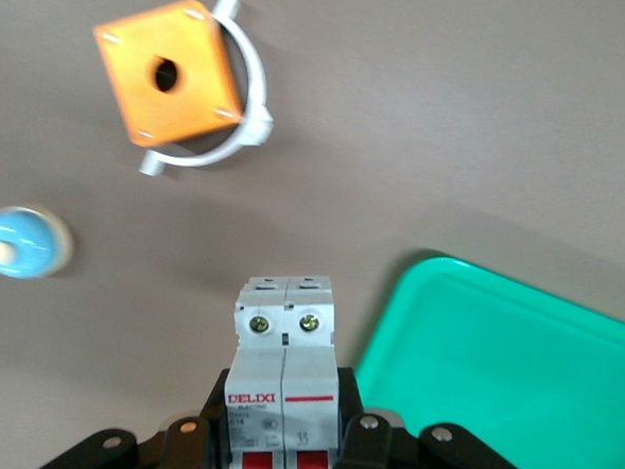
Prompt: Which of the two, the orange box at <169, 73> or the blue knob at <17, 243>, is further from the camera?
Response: My answer is the blue knob.

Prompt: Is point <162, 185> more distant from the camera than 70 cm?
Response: no

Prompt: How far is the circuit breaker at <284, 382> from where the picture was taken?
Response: Looks like 12.9 cm.

